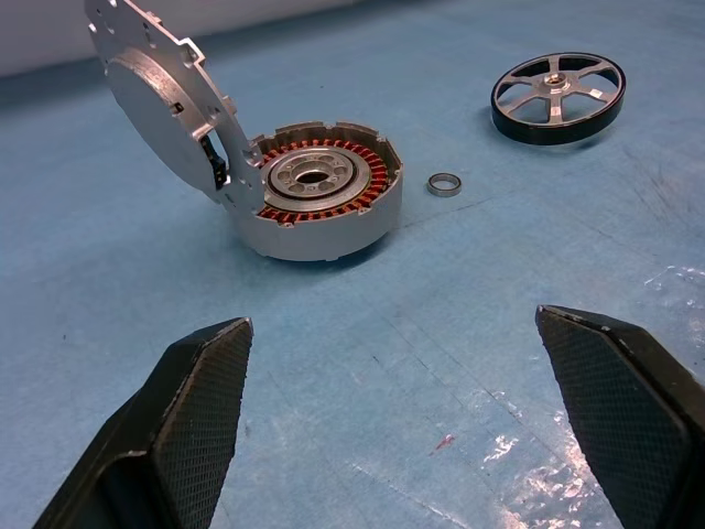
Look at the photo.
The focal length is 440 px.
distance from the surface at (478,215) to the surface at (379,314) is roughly 8.7 cm
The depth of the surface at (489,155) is 27.8 cm.
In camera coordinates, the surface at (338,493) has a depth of 14.8 cm.
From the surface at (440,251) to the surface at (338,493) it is 12.3 cm.
